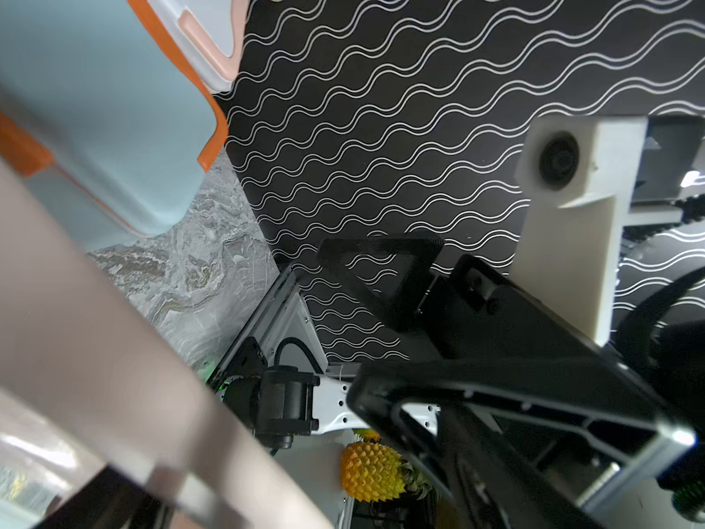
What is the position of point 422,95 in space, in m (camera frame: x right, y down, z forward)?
(0.103, -0.240, 0.451)

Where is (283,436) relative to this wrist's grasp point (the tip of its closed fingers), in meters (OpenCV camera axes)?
(-0.077, 0.155, 0.277)

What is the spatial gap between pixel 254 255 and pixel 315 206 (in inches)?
5.93

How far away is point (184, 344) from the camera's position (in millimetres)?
382

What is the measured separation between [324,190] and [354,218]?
76 mm

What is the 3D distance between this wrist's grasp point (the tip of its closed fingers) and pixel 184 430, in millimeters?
44

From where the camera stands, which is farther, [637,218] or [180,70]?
[180,70]

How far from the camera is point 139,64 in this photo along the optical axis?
20.0 cm

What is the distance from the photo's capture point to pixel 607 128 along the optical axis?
0.13 m

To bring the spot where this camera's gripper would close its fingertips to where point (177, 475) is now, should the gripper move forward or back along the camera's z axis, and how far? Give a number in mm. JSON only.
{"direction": "back", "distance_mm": 36}

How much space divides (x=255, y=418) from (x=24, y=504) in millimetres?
216

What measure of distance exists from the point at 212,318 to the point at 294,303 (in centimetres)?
25.1

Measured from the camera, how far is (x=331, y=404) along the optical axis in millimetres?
389

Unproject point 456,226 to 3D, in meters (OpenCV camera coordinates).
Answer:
(0.177, -0.064, 0.539)

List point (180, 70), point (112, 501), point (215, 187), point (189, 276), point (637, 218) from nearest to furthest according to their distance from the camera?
point (112, 501) → point (637, 218) → point (180, 70) → point (189, 276) → point (215, 187)

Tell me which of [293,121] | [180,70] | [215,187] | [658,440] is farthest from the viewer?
[293,121]

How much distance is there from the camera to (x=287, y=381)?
378 mm

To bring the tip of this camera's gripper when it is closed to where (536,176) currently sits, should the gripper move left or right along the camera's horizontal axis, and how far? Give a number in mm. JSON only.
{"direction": "right", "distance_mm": 102}

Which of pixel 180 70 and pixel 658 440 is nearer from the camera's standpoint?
pixel 658 440

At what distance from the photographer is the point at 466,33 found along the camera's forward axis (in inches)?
16.01

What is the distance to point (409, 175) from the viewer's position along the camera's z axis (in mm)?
512

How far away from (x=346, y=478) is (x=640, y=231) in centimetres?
79.7

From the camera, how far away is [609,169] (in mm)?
135

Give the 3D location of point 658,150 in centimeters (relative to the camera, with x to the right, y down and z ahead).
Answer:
(12.7, -4.5, 13.8)

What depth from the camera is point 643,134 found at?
0.438 ft

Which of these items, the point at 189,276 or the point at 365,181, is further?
the point at 365,181

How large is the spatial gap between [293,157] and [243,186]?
14.1cm
